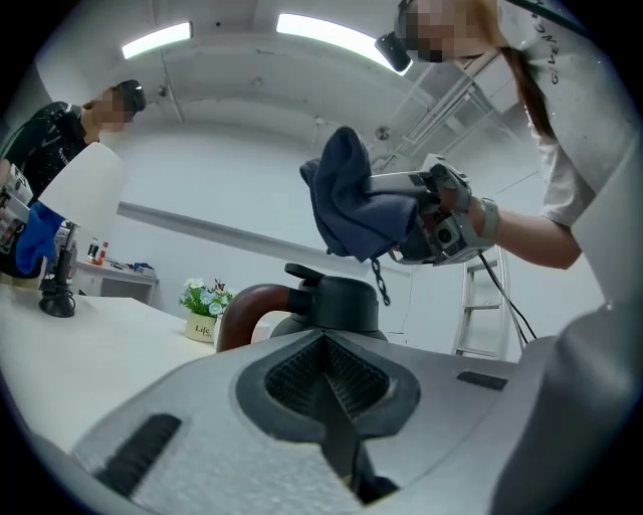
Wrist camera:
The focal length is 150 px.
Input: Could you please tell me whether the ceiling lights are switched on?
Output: Yes, the ceiling lights are on.
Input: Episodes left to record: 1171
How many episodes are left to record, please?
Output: 1171 episodes
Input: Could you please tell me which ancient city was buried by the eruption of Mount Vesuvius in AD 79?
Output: Pompeii
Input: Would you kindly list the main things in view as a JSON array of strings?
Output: ["kettle", "dark blue cloth", "bright blue cloth", "potted flowers", "table lamp", "white table", "ladder", "ceiling lights", "gripper", "people"]
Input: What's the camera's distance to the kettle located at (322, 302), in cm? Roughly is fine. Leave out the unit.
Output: 13
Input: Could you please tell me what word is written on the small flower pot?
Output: Life
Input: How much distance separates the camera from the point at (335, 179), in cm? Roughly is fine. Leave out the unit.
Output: 14
